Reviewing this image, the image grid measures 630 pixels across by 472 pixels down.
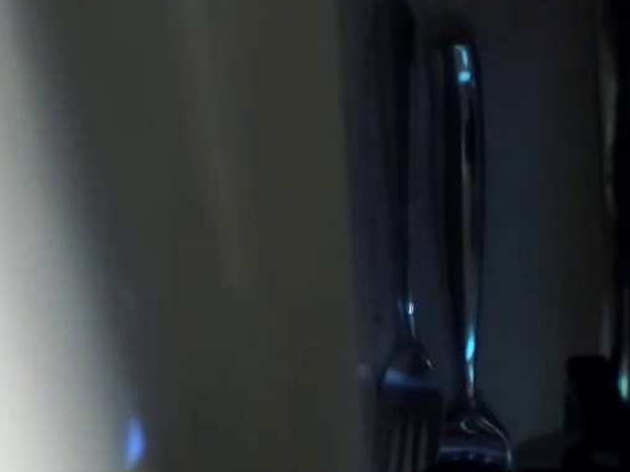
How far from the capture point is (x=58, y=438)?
0.09 m

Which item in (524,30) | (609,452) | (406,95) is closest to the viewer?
(609,452)

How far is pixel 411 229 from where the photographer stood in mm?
269

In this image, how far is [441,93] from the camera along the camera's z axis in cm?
24.7

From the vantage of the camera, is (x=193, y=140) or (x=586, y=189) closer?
(x=193, y=140)

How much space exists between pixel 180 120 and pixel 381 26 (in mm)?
172

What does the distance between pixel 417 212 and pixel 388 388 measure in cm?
6.4

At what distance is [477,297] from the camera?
26.9cm

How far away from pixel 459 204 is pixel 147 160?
0.18 metres

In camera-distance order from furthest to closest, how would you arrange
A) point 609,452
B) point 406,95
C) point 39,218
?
1. point 406,95
2. point 609,452
3. point 39,218

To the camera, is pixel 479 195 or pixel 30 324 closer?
pixel 30 324

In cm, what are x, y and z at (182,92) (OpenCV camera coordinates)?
(-1.1, -1.2, 8.2)

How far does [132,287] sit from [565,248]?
0.19 metres

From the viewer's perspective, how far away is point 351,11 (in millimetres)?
244

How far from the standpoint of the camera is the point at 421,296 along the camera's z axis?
10.91 inches

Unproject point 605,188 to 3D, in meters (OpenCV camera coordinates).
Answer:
(0.072, -0.012, 0.221)

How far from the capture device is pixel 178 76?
8.1 centimetres

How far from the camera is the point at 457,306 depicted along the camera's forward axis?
0.890ft

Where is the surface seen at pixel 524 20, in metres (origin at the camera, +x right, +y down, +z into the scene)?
(0.052, -0.054, 0.229)

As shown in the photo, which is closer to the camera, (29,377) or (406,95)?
(29,377)

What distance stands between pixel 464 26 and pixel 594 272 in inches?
3.02

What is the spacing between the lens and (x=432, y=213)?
264 mm

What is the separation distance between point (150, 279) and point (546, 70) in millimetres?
171
